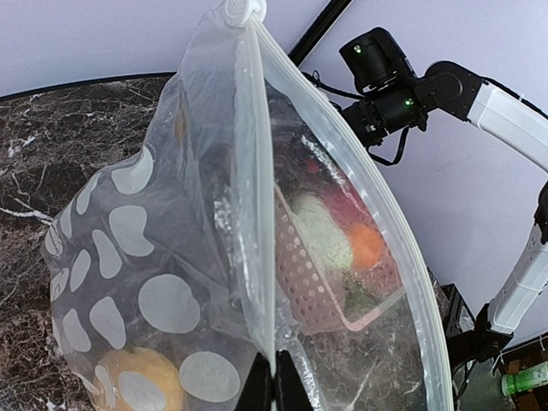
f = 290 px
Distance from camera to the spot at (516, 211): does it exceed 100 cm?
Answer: Nope.
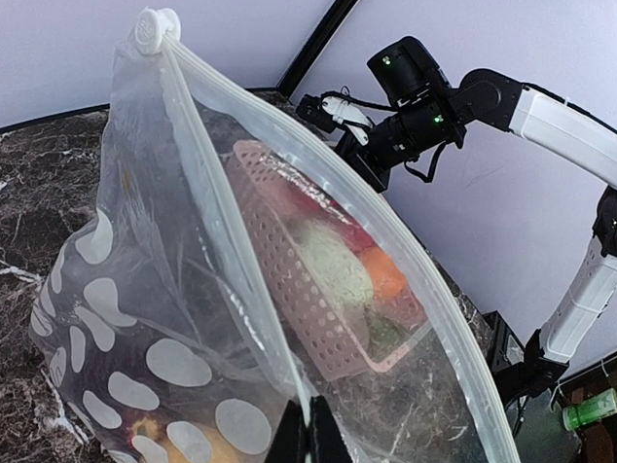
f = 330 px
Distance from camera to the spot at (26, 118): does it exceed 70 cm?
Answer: Nope.
